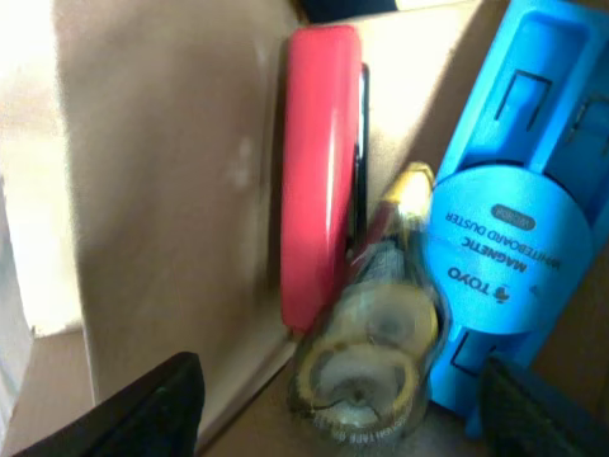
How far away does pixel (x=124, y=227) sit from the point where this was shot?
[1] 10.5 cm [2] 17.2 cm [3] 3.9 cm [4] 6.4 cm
1
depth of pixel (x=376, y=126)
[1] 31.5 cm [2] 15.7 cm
2
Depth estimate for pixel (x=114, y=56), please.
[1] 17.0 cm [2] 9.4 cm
2
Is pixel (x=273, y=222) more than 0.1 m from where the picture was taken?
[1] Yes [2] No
1
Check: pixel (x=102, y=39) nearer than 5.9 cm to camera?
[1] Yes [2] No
2
